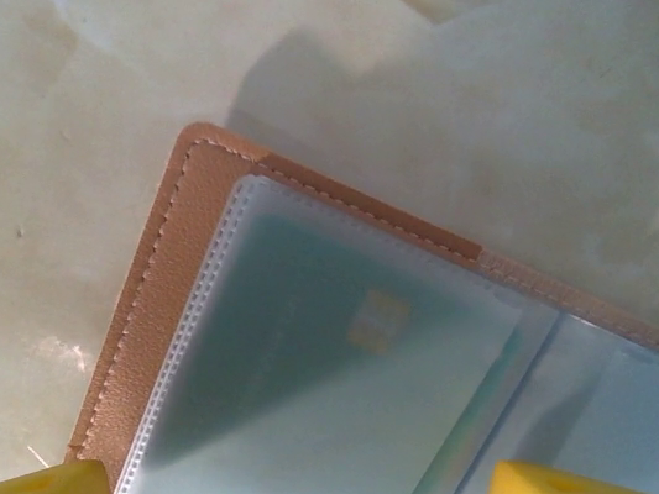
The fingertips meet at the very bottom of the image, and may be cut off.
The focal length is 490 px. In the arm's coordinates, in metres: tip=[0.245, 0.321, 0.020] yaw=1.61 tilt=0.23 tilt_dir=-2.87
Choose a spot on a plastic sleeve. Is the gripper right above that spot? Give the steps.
Plastic sleeve: at (272, 408)
Spot straight below the gripper: (301, 467)
Gap right in the image ≈ -0.005 m
Gap up in the image ≈ 0.013 m
Image right, in the arm's axes = (cos(yaw), sin(yaw)) = (cos(1.61), sin(1.61)) = (-0.039, 0.999)
Image up, in the arm's axes = (-sin(yaw), cos(yaw)) = (-0.999, -0.039)
Move = gap right × image right + gap up × image up = -0.005 × (-0.039, 0.999) + 0.013 × (-0.999, -0.039) = (-0.013, -0.006) m
Target = tip + move = (0.245, 0.321) + (-0.013, -0.006) = (0.232, 0.315) m
Distance to move = √((-0.013)² + (-0.006)²) = 0.014 m
Lined up (within 0.02 m)? 0.014 < 0.02, so yes
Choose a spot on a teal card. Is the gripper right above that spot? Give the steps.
Teal card: at (359, 358)
Spot straight below the gripper: (301, 467)
Gap right in the image ≈ 0.011 m
Gap up in the image ≈ 0.025 m
Image right, in the arm's axes = (cos(yaw), sin(yaw)) = (cos(1.61), sin(1.61)) = (-0.039, 0.999)
Image up, in the arm's axes = (-sin(yaw), cos(yaw)) = (-0.999, -0.039)
Move = gap right × image right + gap up × image up = 0.011 × (-0.039, 0.999) + 0.025 × (-0.999, -0.039) = (-0.025, 0.010) m
Target = tip + move = (0.245, 0.321) + (-0.025, 0.010) = (0.220, 0.331) m
Distance to move = √((-0.025)² + 0.010²) = 0.027 m
Lined up (within 0.02 m)? 0.027 ≥ 0.02, so no
